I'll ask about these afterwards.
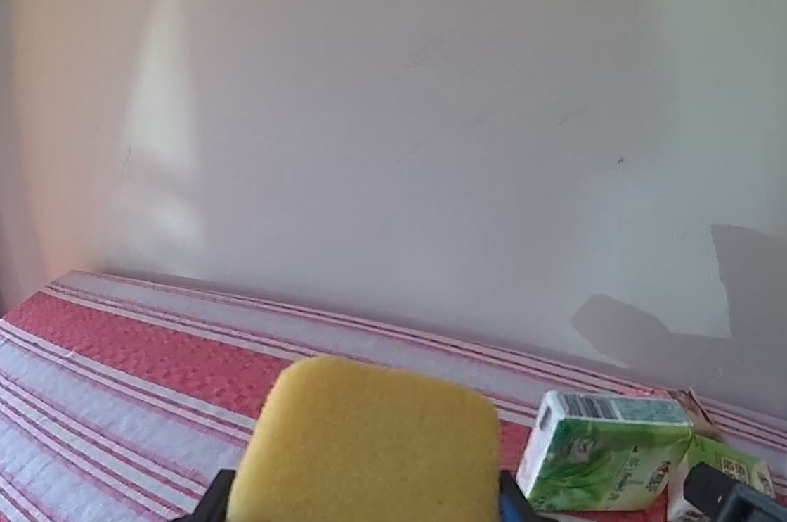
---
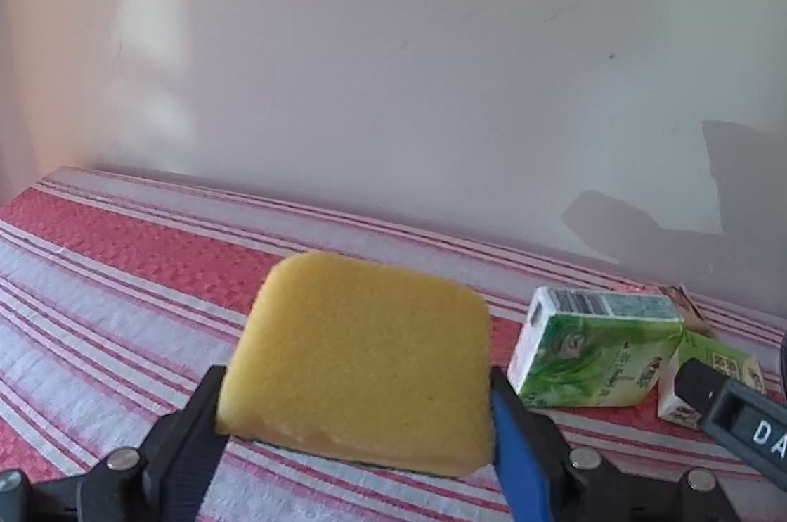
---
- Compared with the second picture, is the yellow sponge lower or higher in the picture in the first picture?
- lower
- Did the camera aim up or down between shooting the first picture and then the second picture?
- down
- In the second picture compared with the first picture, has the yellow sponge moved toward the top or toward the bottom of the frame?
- toward the top
